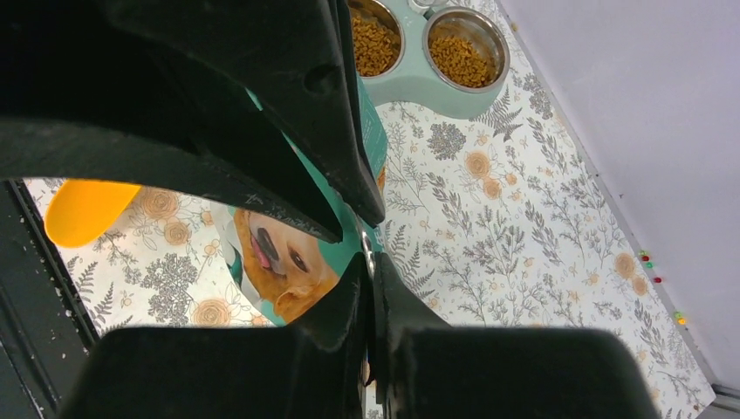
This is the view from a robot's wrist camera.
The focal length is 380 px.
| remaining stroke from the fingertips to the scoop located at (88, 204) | 17.6 centimeters |
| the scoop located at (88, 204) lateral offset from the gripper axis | 29.7 centimeters to the left |
